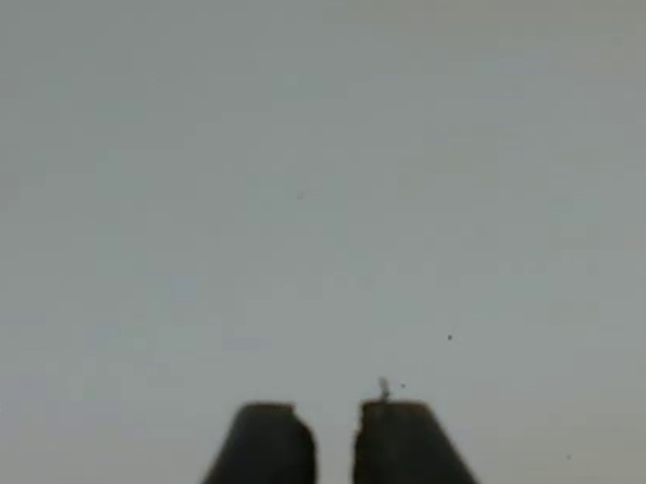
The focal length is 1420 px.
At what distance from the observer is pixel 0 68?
46.6 cm

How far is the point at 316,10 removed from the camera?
468mm

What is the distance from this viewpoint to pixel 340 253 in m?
0.372

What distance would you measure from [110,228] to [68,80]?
8.1cm

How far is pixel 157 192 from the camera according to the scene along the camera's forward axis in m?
0.402

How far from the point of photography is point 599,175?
0.382 meters

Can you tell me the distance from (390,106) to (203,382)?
117 mm

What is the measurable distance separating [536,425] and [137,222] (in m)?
0.132

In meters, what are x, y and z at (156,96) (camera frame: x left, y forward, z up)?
(0.052, 0.441, 0.045)

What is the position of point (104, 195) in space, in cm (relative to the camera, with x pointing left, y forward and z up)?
(6.2, 40.4, 1.3)

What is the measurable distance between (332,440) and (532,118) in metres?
0.129

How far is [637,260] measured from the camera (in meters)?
0.355

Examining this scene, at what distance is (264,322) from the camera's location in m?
0.356

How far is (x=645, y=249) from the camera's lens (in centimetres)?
35.8

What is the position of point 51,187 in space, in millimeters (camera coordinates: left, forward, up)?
(79, 410, 16)

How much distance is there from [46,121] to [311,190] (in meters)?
0.097

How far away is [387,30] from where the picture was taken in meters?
0.451

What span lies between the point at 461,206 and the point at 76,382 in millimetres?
111
